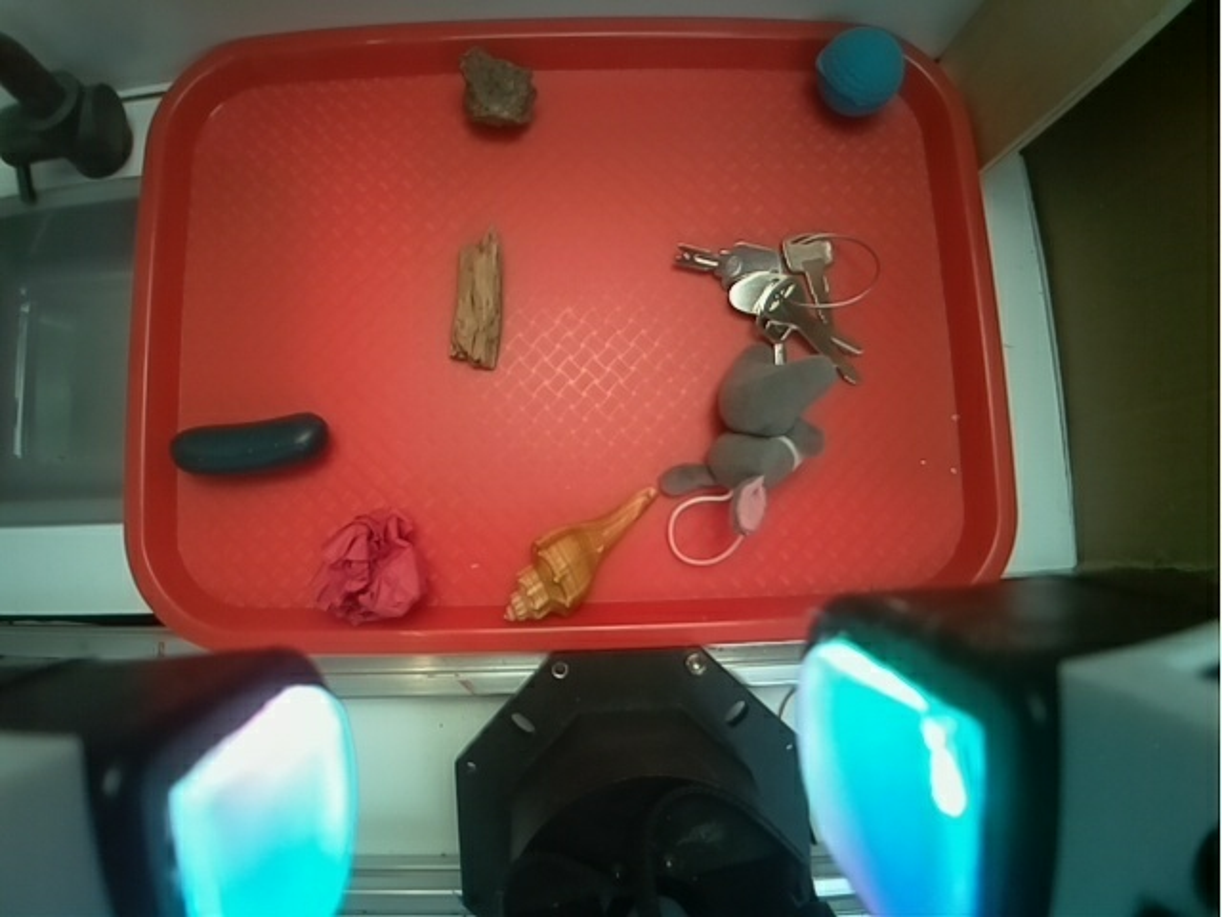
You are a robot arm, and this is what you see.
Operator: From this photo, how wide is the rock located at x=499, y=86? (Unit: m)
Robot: 0.033 m
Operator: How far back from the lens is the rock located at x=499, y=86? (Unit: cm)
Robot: 29.6 cm
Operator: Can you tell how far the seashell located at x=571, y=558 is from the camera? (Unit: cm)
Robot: 27.2 cm
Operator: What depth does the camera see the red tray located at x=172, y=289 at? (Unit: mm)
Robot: 296 mm
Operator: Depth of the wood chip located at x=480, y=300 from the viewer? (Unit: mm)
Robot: 289 mm
